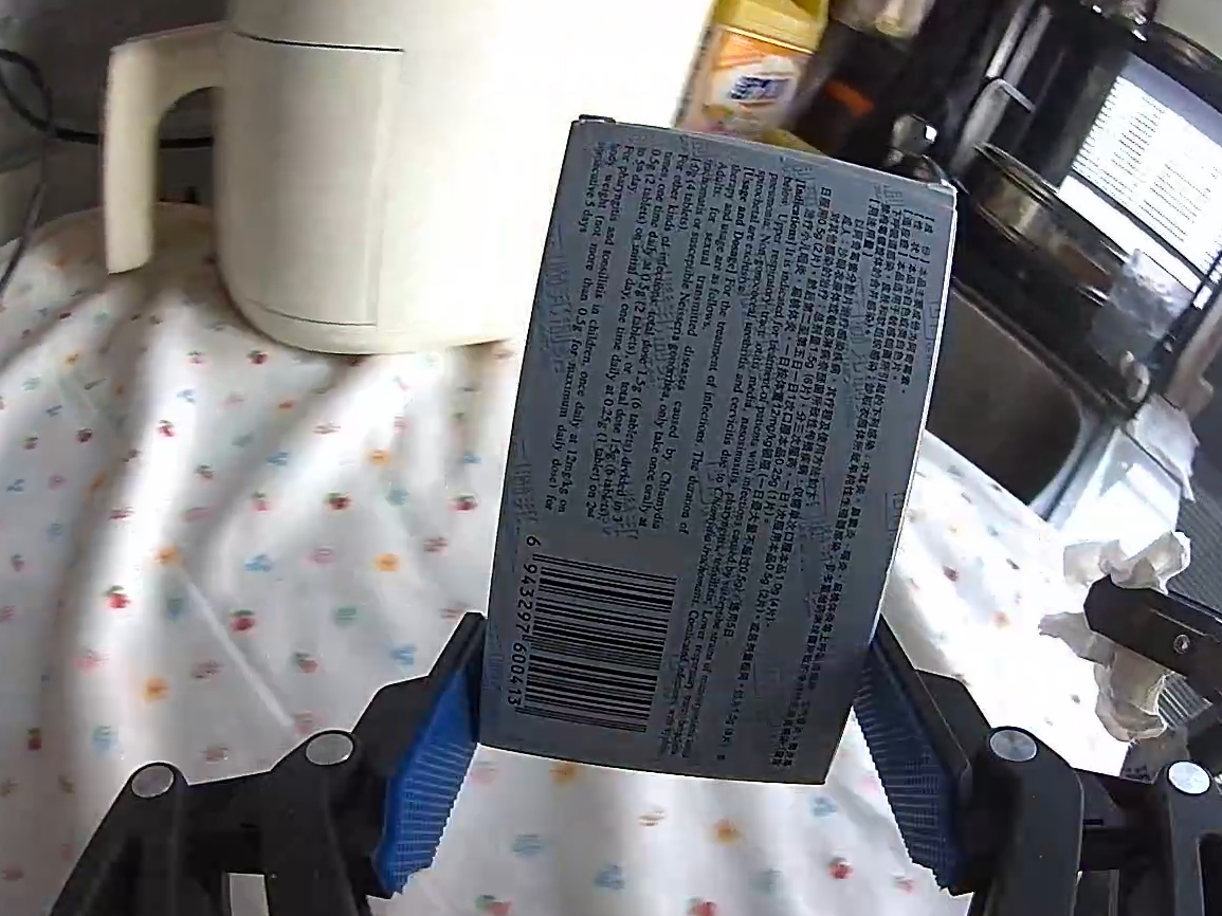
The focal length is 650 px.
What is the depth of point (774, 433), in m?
0.095
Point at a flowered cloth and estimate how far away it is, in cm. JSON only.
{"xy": [140, 583], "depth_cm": 15.2}
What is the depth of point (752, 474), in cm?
9.6
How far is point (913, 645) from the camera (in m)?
0.228
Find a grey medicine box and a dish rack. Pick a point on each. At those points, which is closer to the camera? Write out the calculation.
Grey medicine box: at (722, 435), depth ≈ 9.5 cm
Dish rack: at (1145, 149), depth ≈ 59.9 cm
Depths: 9.5 < 59.9
Answer: grey medicine box
